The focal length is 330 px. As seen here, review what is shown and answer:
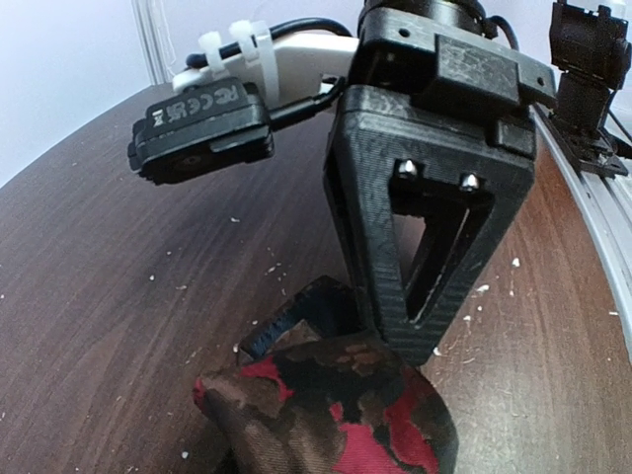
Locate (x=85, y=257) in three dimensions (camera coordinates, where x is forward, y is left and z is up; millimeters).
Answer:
(201, 175, -7)

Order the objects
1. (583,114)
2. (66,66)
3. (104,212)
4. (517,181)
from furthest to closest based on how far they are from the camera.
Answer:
(66,66)
(583,114)
(104,212)
(517,181)

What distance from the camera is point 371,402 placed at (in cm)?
7.2

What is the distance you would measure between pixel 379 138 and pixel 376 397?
6.7 cm

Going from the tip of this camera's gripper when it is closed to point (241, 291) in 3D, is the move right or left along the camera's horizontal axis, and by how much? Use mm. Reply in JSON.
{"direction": "left", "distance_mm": 45}

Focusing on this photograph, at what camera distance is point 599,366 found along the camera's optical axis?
118 mm

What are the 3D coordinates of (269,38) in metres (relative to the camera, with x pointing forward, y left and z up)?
(0.095, 0.018, 0.070)

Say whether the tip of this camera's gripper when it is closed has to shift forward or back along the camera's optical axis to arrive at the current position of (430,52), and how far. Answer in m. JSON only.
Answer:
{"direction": "back", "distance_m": 0.019}

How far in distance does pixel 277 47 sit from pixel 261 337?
0.392 feet

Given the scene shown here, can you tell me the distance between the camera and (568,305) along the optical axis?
146mm

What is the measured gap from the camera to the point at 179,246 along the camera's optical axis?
202 mm

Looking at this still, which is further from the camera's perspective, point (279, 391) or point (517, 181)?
point (517, 181)

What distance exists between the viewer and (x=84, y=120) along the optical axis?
1.607 ft

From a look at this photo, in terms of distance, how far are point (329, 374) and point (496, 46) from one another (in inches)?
3.98

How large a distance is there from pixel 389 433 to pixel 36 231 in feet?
1.107

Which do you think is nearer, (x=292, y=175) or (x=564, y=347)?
(x=564, y=347)

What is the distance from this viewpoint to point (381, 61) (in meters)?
0.081

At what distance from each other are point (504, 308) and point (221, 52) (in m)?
0.168

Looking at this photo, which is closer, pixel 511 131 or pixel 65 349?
pixel 511 131

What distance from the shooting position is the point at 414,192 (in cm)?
10.4

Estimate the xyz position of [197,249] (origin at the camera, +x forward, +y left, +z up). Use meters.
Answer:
(0.199, 0.079, -0.001)

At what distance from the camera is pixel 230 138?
104 mm

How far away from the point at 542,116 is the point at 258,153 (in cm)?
38.7

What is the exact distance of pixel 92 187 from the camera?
280 millimetres

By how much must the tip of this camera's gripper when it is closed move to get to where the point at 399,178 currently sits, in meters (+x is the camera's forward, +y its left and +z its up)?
(0.001, -0.021, 0.073)

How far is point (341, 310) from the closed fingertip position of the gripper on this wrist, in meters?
0.064

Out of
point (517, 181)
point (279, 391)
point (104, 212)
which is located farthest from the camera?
point (104, 212)
